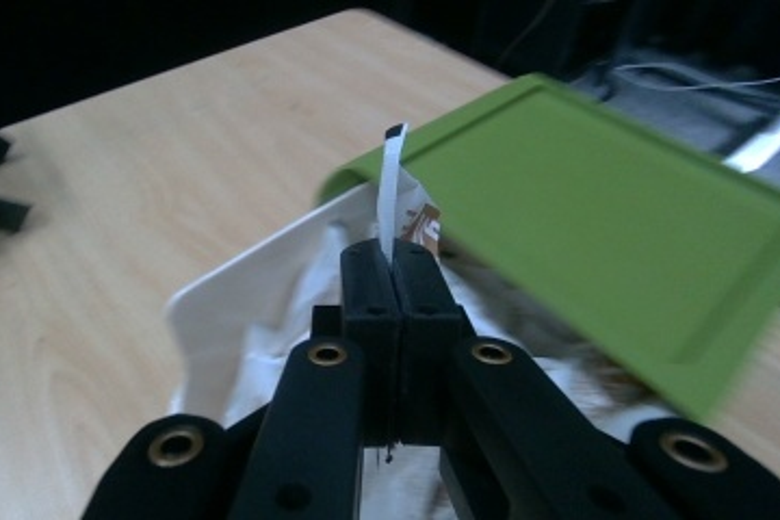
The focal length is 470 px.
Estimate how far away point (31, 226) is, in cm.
34.6
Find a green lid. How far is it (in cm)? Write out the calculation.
Pixel: (612, 217)
Endpoints: (469, 104), (766, 322)
Size in pixels = sqrt((766 - 469)^2 + (322 - 104)^2) = 368 px
Real size ≈ 13.6 cm
Distance from the camera = focal length * real size / size in pixels = 470 * 13.6 / 368 = 17.4 cm
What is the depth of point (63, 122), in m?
0.435
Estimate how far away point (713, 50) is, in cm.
171.3
